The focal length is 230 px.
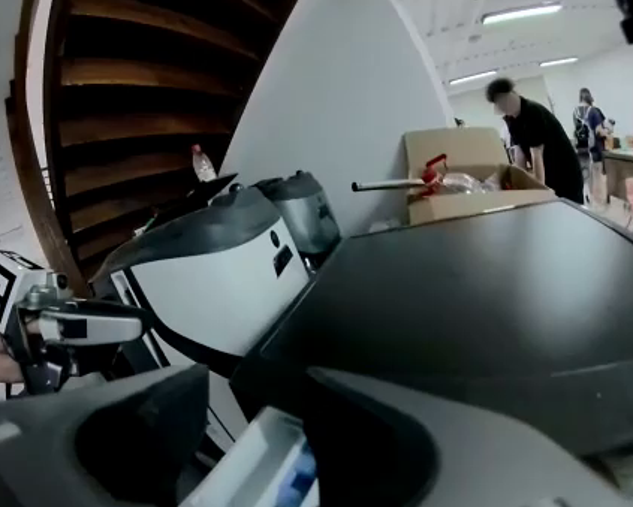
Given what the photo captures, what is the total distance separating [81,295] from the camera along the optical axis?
82.7 cm

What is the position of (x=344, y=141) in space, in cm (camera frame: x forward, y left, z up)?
(142.4, -20.8, 72.5)

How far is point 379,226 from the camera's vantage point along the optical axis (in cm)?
134.3

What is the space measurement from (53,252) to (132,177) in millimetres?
661

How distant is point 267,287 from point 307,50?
1.554 metres

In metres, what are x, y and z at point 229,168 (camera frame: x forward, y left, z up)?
(1.701, 0.690, 0.719)

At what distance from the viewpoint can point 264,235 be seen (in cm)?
58.3

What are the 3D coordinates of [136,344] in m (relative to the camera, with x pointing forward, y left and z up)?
(0.523, 0.541, -0.294)

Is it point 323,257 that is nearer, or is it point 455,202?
point 455,202

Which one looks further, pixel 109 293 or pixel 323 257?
pixel 323 257

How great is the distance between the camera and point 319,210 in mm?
1234

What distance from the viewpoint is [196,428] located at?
72 mm

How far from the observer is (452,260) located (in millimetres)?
380

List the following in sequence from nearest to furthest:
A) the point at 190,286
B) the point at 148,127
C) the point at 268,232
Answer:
the point at 190,286 < the point at 268,232 < the point at 148,127

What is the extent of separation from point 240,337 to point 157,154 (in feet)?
4.601

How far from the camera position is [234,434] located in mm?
557

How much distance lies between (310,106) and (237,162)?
0.714 meters

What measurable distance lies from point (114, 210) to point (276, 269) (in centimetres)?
131.5

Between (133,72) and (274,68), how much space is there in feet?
3.096

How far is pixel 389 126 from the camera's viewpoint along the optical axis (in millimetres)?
1323

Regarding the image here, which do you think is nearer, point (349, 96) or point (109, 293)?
point (109, 293)

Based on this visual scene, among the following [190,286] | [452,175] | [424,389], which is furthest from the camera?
[452,175]

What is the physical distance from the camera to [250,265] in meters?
0.507
